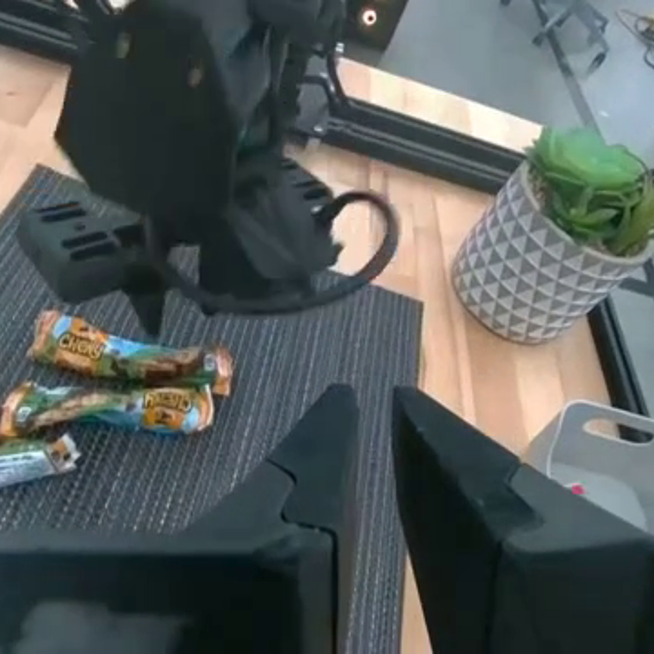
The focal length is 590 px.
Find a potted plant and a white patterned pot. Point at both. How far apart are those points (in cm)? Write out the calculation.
Potted plant: pixel (578, 215), depth ≈ 46.1 cm
White patterned pot: pixel (531, 280), depth ≈ 49.2 cm
Offset in the image plane ≈ 5.5 cm
Depth offset = 49.2 - 46.1 = 3.1 cm
Straight-line distance = √(offset in the image plane² + depth offset²) = √(5.5² + 3.1²) = 6.3 cm
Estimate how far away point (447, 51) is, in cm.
290.1
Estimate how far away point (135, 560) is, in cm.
3.4
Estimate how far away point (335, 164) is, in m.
0.63
